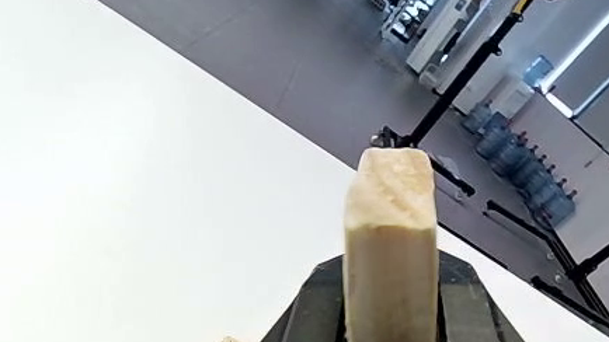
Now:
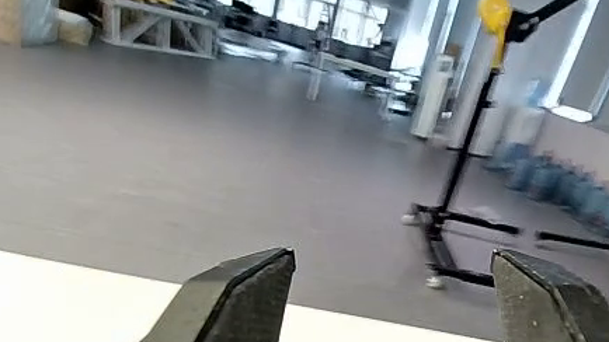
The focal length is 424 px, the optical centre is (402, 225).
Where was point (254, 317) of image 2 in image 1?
on the gripper
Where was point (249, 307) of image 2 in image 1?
on the gripper
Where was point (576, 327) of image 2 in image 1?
on the gripper
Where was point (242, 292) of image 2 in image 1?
on the gripper
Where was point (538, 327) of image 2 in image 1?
on the gripper
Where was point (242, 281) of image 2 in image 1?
on the gripper
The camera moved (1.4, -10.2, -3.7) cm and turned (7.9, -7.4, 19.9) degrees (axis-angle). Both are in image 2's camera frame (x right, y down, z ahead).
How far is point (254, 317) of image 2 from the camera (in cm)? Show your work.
Match in image 1: it moves with the camera, so can't triangulate
Depth by eye ≈ 7.8 cm
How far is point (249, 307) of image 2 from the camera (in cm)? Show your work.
Match in image 1: it moves with the camera, so can't triangulate
Depth by eye ≈ 7.6 cm
